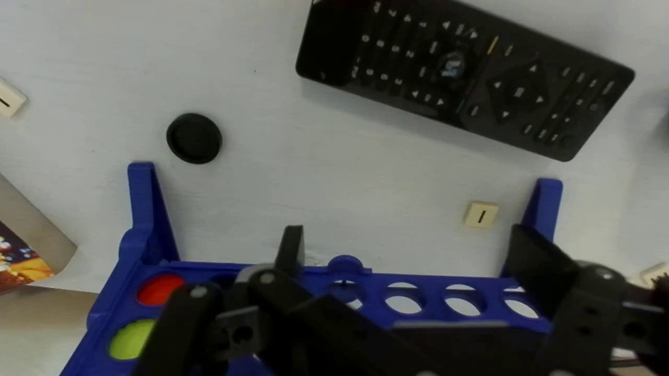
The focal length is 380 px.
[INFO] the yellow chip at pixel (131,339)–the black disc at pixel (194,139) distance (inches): 5
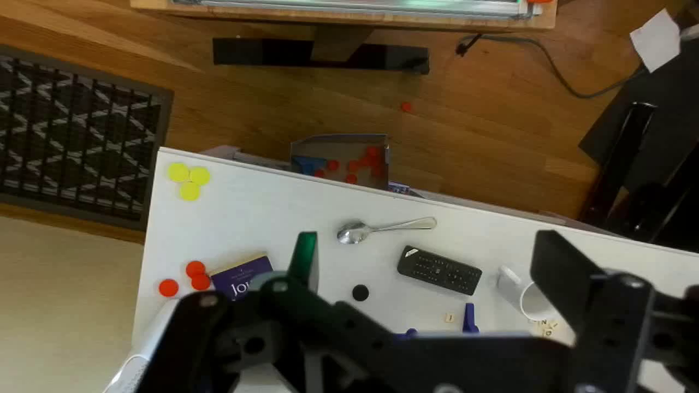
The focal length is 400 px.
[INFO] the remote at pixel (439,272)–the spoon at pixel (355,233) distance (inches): 7
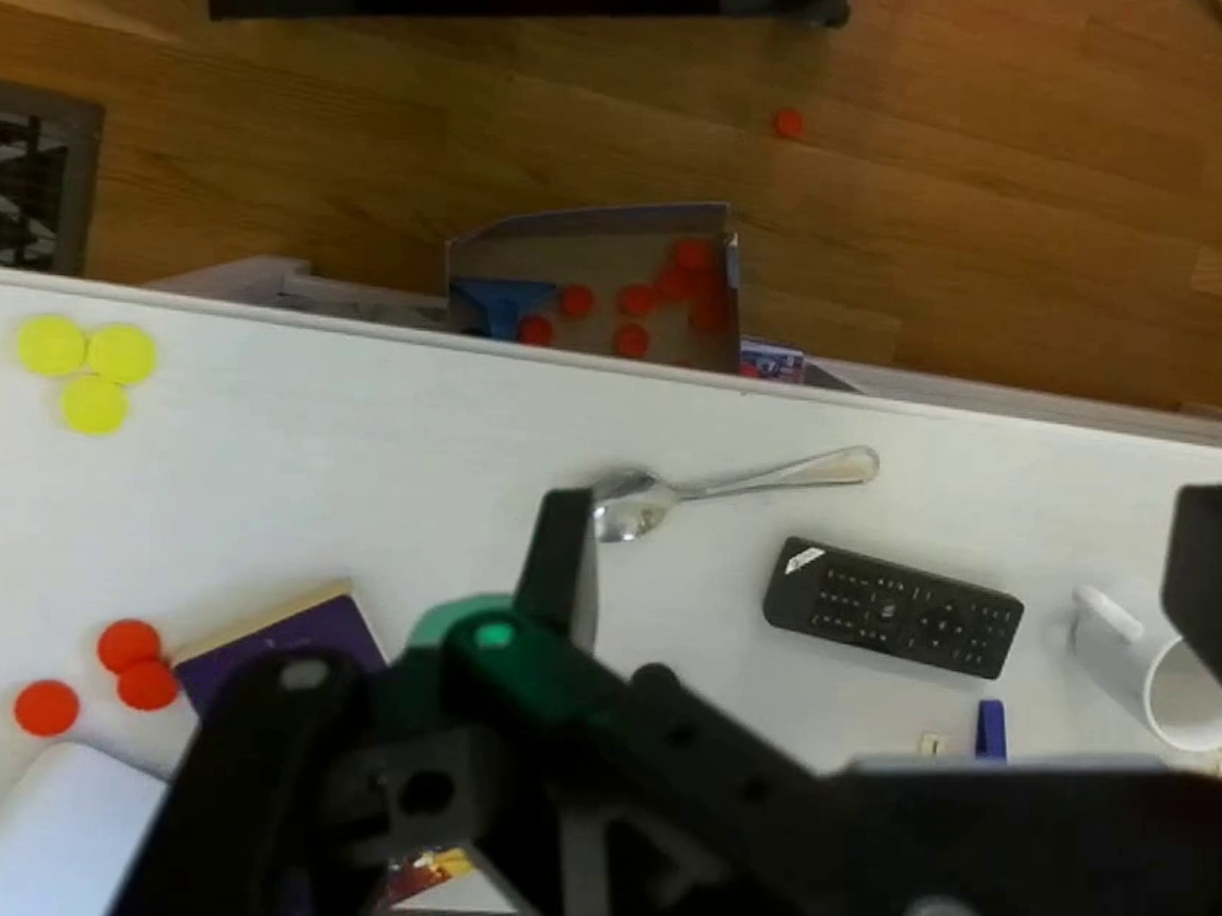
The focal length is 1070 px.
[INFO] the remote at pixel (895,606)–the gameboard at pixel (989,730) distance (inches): 5
